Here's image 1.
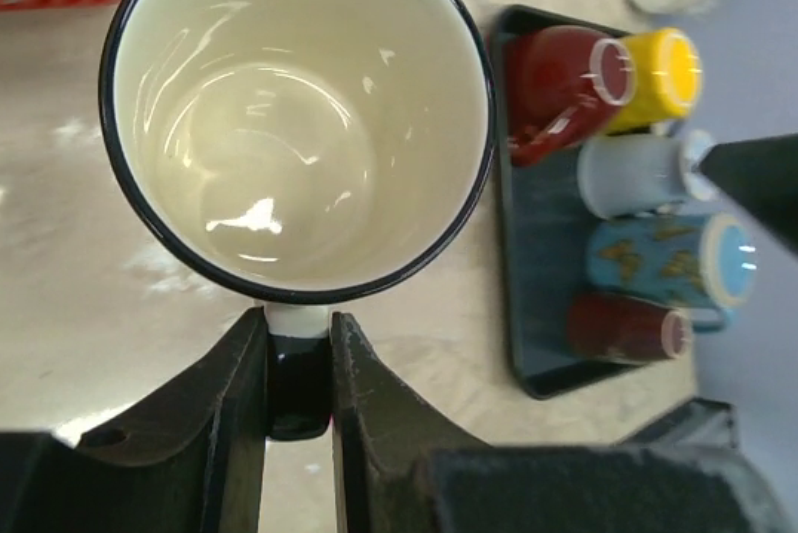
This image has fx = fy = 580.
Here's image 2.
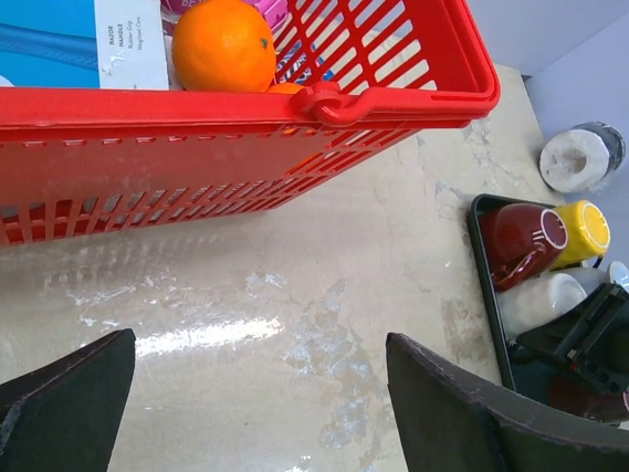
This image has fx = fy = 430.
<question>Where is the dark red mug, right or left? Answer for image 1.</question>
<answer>Right</answer>
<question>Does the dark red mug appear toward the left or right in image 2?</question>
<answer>Right</answer>
